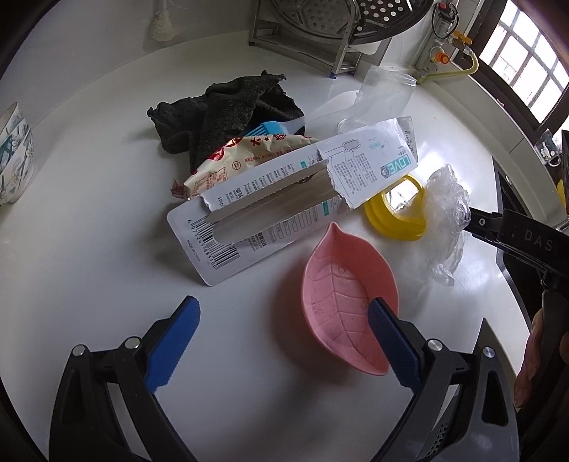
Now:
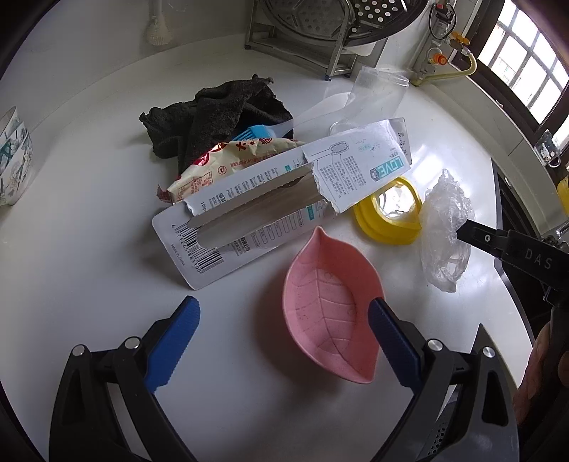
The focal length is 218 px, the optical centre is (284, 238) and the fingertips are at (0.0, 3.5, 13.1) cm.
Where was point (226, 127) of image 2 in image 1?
[239, 123]
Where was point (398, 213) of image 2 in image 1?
[406, 209]
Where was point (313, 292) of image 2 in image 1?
[328, 286]
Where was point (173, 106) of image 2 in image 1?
[181, 101]
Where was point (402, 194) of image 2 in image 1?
[409, 191]
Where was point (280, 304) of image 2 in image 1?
[299, 297]
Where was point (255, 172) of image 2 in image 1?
[271, 168]
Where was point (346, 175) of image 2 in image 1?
[359, 172]
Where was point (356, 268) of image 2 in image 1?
[369, 262]
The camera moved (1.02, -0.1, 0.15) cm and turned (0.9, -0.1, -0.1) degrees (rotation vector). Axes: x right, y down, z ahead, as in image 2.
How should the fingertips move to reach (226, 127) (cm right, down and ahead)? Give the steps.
Match in image 1: (239, 123)
Lens distortion: too large to triangulate
Estimated depth ≈ 14.1 cm
Right of the camera ≈ -4.2 cm
Down from the camera ≈ -8.1 cm
Offset = (right, down, depth) - fingertips = (-4.2, -8.1, 14.1) - (0.0, 3.5, 13.1) = (-4.2, -11.6, 1.0) cm
Would the fingertips close on that exact spot? no
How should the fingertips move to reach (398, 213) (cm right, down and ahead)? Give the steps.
Match in image 1: (406, 209)
Lens distortion: too large to triangulate
Estimated depth ≈ 16.7 cm
Right of the camera ≈ 9.8 cm
Down from the camera ≈ -2.1 cm
Offset = (right, down, depth) - fingertips = (9.8, -2.1, 16.7) - (0.0, 3.5, 13.1) = (9.8, -5.6, 3.6) cm
Would the fingertips close on that exact spot? no
